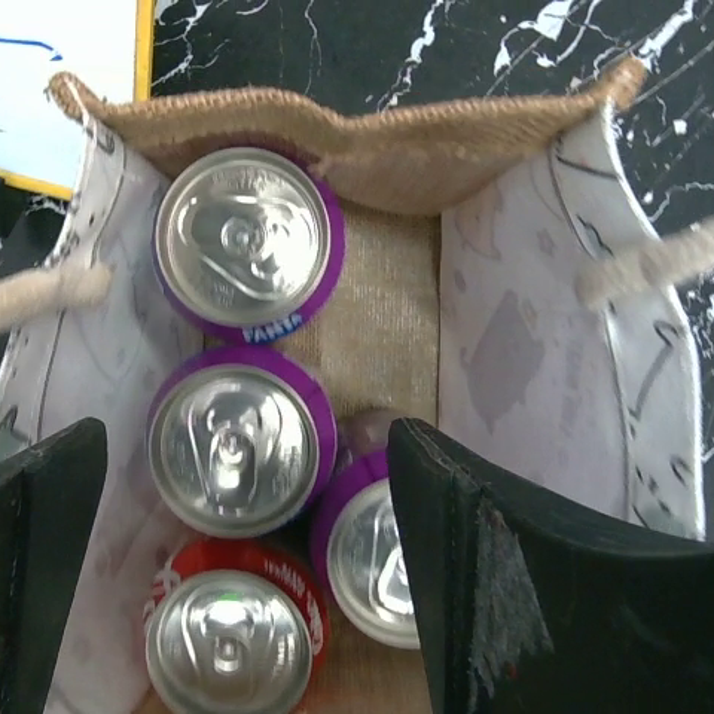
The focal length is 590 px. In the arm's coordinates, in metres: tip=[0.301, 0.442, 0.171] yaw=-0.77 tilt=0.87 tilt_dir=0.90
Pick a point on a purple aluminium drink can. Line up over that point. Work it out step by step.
Purple aluminium drink can: pixel (250, 231)
Spot straight below the gripper: (262, 414)
Offset right in the picture ≈ -0.003 m
Offset up in the picture ≈ 0.057 m
Picture right, in the arm's axes = (cos(yaw), sin(yaw)) = (cos(-0.77), sin(-0.77)) = (0.718, -0.696)
Picture up, in the arm's axes = (-sin(yaw), cos(yaw)) = (0.696, 0.718)
Move = offset right × picture right + offset up × picture up = -0.003 × (0.718, -0.696) + 0.057 × (0.696, 0.718) = (0.038, 0.043) m
Target = tip + move = (0.301, 0.442) + (0.038, 0.043) = (0.339, 0.485) m
Distance to move = √(0.038² + 0.043²) = 0.057 m
Lined up to begin with (within 0.02 m)? 0.057 ≥ 0.02, so no
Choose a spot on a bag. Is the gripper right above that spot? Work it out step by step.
Bag: pixel (524, 353)
Spot straight below the gripper: (262, 414)
Offset right in the picture ≈ 0.087 m
Offset up in the picture ≈ 0.020 m
Picture right, in the arm's axes = (cos(yaw), sin(yaw)) = (cos(-0.77), sin(-0.77)) = (0.718, -0.696)
Picture up, in the arm's axes = (-sin(yaw), cos(yaw)) = (0.696, 0.718)
Move = offset right × picture right + offset up × picture up = 0.087 × (0.718, -0.696) + 0.020 × (0.696, 0.718) = (0.076, -0.046) m
Target = tip + move = (0.301, 0.442) + (0.076, -0.046) = (0.377, 0.396) m
Distance to move = √(0.076² + (-0.046)²) = 0.089 m
Lined up (within 0.02 m)? 0.089 ≥ 0.02, so no
